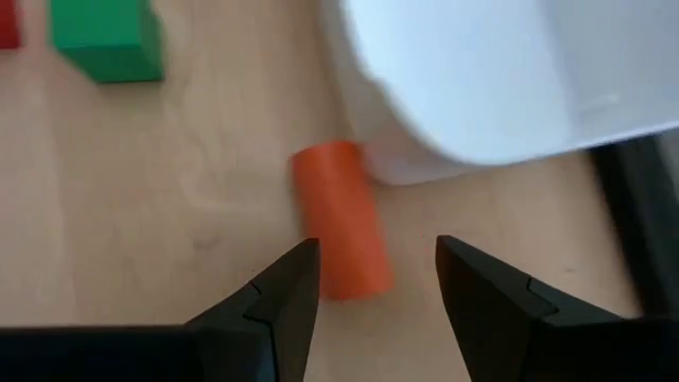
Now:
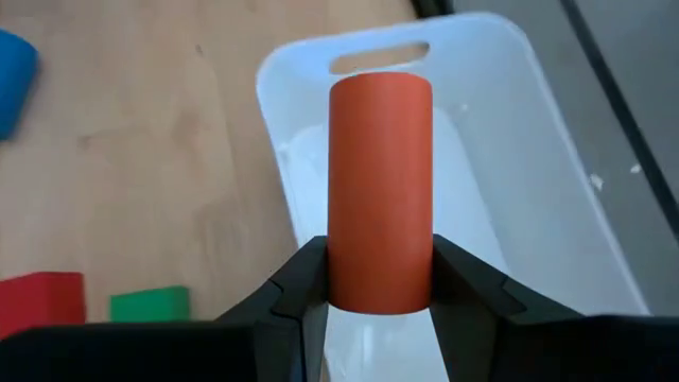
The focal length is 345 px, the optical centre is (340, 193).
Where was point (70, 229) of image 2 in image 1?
out of view
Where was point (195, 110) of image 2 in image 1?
out of view
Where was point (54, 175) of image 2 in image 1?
out of view
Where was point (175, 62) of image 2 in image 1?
out of view
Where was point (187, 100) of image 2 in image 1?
out of view
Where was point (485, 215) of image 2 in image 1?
out of view
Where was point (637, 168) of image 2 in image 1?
out of view
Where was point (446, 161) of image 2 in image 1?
out of view
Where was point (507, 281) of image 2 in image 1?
on the gripper
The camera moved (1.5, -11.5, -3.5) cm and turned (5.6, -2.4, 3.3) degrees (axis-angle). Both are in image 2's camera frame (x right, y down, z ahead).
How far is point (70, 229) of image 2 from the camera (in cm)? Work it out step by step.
Match in image 1: out of view, so can't triangulate
Estimated depth ~ 20.5 cm
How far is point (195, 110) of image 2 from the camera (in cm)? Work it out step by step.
Match in image 1: out of view, so can't triangulate
Estimated depth ~ 23.1 cm
